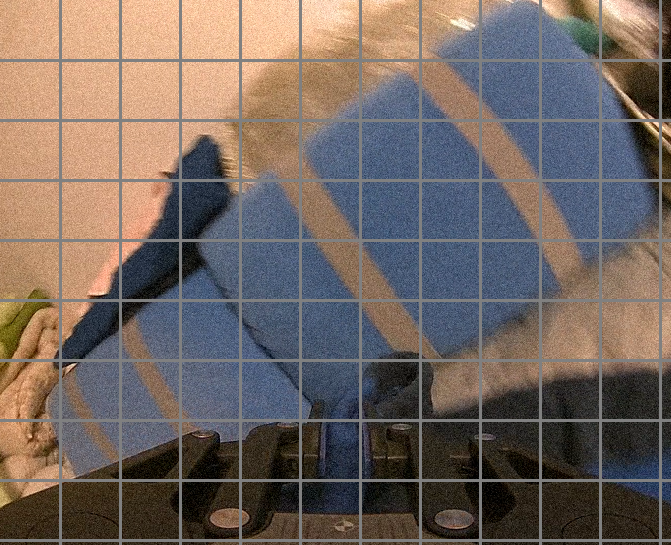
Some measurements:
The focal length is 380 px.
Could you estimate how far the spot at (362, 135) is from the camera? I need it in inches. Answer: 17.1
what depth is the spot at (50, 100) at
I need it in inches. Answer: 26.6
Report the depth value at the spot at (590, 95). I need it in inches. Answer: 13.6
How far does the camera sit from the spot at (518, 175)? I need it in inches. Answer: 15.3
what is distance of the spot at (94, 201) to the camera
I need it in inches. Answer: 31.4
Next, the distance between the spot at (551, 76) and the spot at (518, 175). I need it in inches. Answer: 5.4
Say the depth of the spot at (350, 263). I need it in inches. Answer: 18.1
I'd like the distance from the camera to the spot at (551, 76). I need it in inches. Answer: 14.0
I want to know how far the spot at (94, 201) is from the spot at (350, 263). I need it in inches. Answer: 28.3
